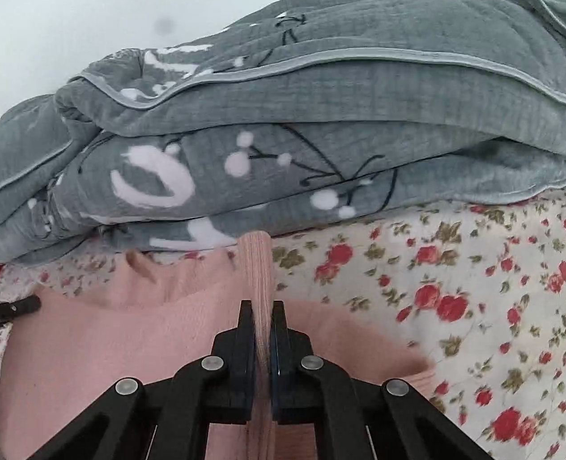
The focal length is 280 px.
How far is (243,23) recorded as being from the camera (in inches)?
12.02

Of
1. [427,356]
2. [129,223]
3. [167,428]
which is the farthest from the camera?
[129,223]

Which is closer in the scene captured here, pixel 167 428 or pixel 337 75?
pixel 167 428

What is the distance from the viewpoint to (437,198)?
8.10 inches

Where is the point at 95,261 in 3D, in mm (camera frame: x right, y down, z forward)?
(-271, 44, 332)

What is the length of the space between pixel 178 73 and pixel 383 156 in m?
0.291

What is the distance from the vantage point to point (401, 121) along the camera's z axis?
7.16 inches

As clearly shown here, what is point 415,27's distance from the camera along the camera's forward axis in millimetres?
155

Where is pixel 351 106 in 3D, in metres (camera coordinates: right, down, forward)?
(0.050, -0.089, 0.181)

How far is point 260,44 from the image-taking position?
22.3cm

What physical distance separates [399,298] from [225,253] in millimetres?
153

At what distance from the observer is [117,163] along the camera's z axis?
24.3 centimetres

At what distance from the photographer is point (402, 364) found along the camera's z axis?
125 mm

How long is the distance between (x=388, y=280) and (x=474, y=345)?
8.0 centimetres

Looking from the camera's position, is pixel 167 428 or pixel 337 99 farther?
pixel 337 99

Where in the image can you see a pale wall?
[78, 1]

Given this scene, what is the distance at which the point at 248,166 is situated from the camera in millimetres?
223

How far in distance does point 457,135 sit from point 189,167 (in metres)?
0.232
